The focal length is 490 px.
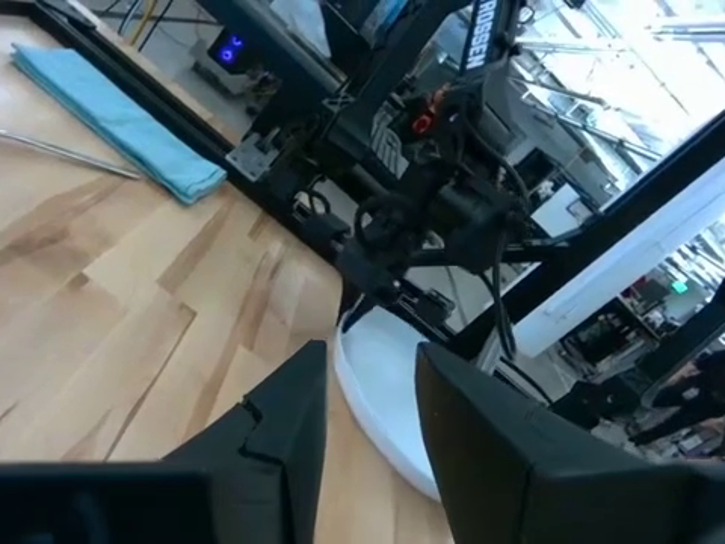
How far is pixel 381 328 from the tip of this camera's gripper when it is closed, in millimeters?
516

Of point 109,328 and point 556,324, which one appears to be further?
point 556,324

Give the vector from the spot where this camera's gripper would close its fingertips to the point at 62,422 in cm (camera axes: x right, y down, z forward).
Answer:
(-16.2, 6.0, 13.8)

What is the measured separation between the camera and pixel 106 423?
265mm

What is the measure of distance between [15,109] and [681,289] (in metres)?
4.511

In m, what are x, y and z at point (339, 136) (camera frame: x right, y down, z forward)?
(-0.029, -0.164, 0.597)

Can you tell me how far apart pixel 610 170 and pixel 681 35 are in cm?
113.7

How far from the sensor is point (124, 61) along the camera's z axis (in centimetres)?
62.5

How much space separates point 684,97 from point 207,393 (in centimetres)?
509.7

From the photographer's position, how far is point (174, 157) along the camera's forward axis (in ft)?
1.783

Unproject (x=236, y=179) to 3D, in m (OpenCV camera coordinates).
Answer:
(-0.165, -0.121, 0.632)

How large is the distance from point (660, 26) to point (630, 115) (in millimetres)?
708

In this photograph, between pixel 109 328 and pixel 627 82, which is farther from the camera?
pixel 627 82

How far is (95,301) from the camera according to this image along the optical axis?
323mm

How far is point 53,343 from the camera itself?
0.276 metres

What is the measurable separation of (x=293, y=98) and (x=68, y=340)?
71.5 centimetres

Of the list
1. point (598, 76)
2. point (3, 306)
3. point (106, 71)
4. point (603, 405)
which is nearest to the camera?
point (3, 306)

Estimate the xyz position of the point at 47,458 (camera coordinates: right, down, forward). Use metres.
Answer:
(-0.156, 0.092, 0.229)

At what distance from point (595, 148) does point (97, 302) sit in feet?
16.310

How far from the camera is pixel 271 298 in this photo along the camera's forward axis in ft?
1.651

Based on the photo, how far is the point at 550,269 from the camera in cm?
68.7

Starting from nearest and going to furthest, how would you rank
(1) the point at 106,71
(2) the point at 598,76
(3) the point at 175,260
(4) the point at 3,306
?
(4) the point at 3,306, (3) the point at 175,260, (1) the point at 106,71, (2) the point at 598,76

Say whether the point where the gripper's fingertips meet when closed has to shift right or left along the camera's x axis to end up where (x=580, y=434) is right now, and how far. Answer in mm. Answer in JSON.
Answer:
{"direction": "right", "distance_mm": 27}

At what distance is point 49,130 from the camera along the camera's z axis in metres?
0.424

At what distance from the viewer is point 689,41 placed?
418.2 centimetres

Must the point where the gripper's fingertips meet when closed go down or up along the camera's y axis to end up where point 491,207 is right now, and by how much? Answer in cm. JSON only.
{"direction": "up", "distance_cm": 7.7}

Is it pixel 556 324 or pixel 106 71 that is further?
pixel 556 324
